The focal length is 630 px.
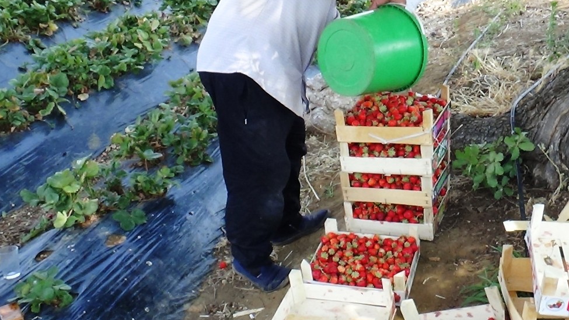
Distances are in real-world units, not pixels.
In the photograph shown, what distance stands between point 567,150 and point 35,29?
15.6 ft

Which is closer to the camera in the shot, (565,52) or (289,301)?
(289,301)

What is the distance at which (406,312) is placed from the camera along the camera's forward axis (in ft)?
9.21

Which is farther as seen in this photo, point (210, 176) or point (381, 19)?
point (210, 176)

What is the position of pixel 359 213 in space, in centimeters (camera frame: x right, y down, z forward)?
(44, 31, 368)

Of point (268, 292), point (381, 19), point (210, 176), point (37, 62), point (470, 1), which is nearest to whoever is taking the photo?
point (381, 19)

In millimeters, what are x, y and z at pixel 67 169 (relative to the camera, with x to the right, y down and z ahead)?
(-1443, 59, 4370)

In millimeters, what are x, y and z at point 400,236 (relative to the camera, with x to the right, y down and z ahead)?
(639, 421, 3437)

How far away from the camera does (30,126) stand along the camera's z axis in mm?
4814

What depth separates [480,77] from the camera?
496 cm

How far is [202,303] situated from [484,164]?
1803 millimetres

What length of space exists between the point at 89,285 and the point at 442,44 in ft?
13.4

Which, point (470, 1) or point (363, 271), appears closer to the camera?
point (363, 271)

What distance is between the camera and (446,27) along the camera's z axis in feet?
21.2

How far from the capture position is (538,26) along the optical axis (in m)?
5.58

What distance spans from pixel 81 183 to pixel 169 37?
8.51 feet

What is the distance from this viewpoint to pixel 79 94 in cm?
518

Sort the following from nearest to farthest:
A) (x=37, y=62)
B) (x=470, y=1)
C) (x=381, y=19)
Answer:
1. (x=381, y=19)
2. (x=37, y=62)
3. (x=470, y=1)

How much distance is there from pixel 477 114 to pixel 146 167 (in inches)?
92.8

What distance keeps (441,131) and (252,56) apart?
1.22 m

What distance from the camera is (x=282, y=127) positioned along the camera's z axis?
3.11 metres

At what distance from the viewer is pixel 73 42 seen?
5614 millimetres

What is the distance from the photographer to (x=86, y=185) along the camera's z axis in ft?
13.3
